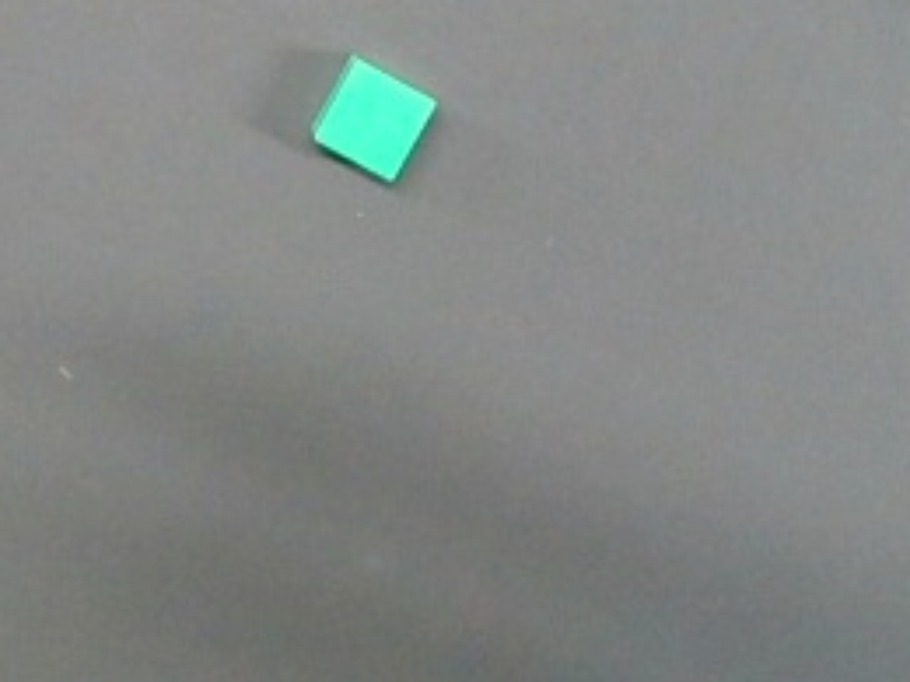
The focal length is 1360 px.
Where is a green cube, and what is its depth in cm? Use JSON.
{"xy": [376, 120], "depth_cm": 52.4}
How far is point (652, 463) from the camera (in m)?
0.594
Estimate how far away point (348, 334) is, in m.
0.580
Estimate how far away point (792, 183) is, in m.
0.563
